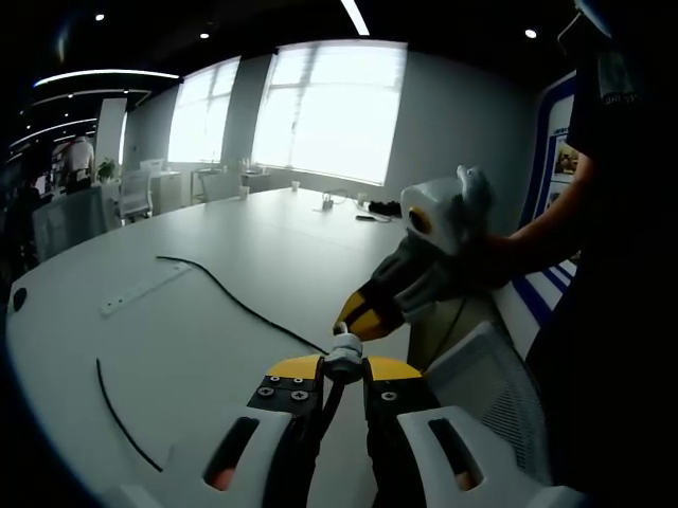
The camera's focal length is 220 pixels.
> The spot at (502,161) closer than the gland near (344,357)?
no
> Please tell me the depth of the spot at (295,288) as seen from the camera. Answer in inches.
21.4 in
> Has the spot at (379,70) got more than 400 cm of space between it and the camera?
no
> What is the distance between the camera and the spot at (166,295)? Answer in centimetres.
39.5 cm
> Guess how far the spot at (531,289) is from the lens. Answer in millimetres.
1402 mm
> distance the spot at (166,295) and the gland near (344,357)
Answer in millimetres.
501 mm
